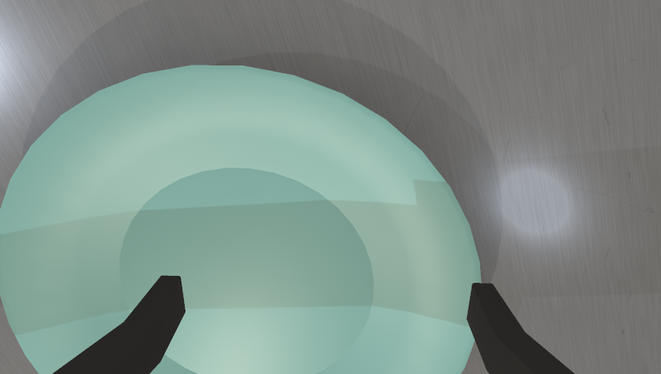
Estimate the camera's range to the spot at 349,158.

That's 8.0 inches.

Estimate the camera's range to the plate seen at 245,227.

That's 9.0 inches.

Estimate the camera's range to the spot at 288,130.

That's 7.9 inches.

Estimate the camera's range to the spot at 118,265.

That's 9.4 inches.

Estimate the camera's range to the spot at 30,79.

That's 8.3 inches.

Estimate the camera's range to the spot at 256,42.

That's 7.9 inches.

